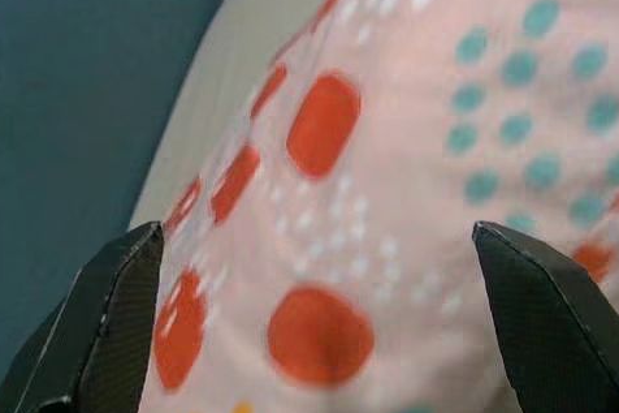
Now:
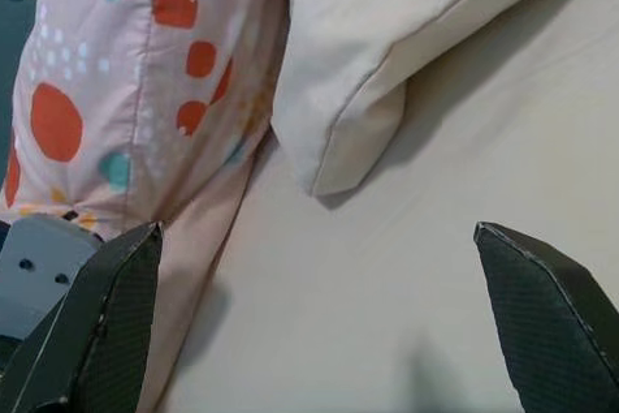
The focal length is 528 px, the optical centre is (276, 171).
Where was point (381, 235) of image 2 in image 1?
out of view
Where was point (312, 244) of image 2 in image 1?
out of view
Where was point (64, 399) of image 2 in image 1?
on the gripper
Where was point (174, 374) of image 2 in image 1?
out of view
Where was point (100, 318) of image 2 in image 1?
on the gripper
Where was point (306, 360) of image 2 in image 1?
out of view
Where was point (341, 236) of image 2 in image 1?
out of view
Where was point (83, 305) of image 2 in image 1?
on the gripper
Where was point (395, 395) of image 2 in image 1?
out of view
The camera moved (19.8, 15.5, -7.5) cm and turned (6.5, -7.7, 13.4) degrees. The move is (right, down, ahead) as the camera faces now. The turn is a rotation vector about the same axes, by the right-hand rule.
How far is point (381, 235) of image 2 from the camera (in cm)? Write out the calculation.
In image 1: out of view, so can't triangulate
Estimated depth ~ 25.9 cm
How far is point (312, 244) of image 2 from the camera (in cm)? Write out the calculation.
In image 1: out of view, so can't triangulate
Estimated depth ~ 29.8 cm
